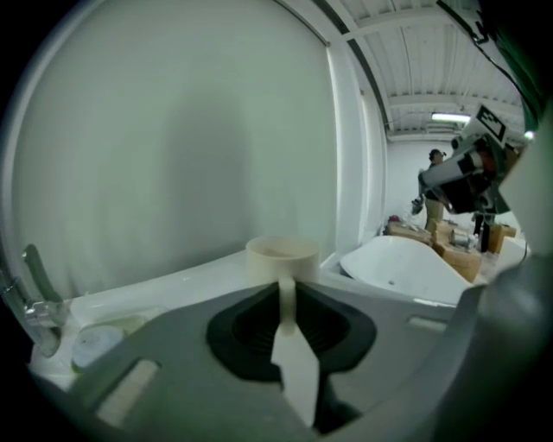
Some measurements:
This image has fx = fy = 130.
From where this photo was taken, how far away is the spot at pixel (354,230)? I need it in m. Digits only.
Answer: 1.04
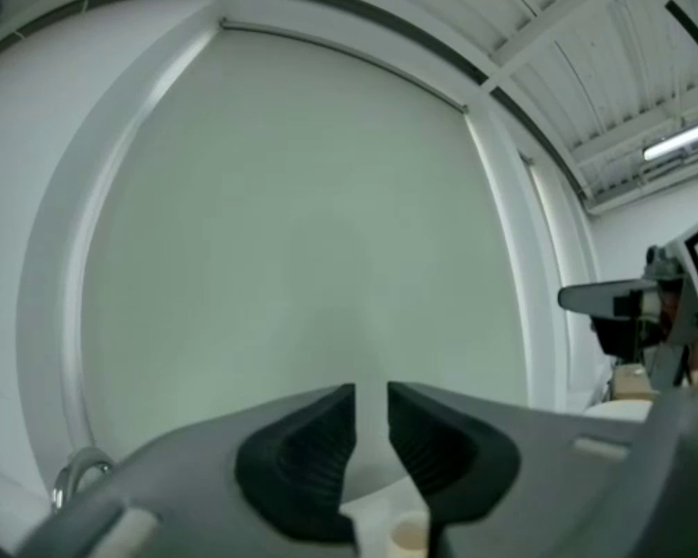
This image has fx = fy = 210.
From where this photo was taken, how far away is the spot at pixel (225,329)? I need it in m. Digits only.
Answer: 0.40
